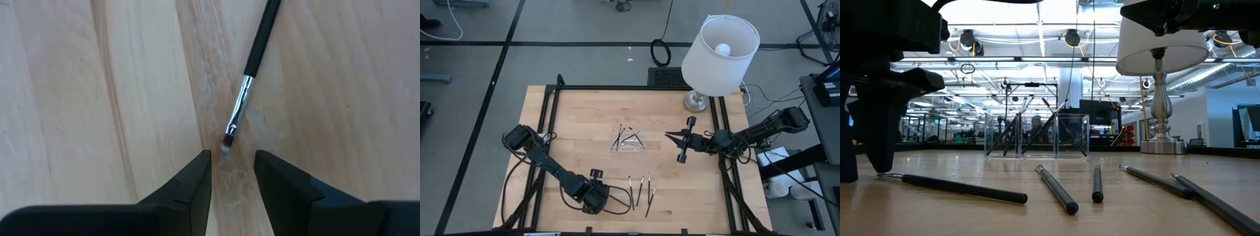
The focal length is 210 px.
[request] does the gripper's pointing line pass within 1.1 inches of the flat-lying brush @ (248, 77)
[A] Yes
[B] No
[reply] B
